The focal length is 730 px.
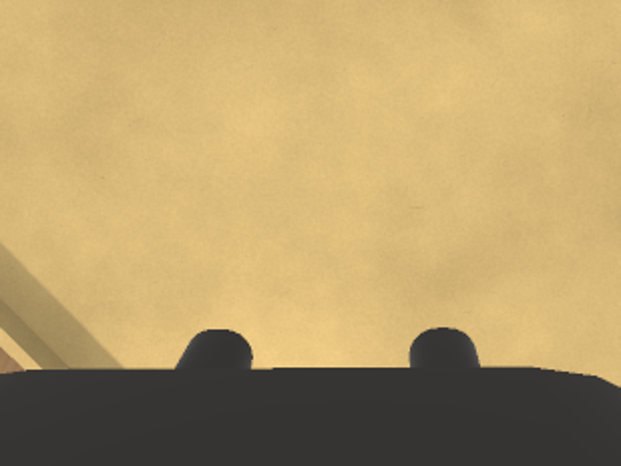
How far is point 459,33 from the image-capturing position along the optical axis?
19.6 cm

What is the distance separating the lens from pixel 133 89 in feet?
0.688

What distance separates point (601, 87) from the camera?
19.7 cm

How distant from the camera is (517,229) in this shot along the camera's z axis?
0.212 meters

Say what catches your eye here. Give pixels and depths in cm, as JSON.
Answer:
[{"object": "tray", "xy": [386, 61], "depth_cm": 20.0}]

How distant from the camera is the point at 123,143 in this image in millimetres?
215

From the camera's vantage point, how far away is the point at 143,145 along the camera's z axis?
0.215 meters

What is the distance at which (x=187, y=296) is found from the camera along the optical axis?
229 mm

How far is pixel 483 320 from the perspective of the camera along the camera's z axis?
0.730ft
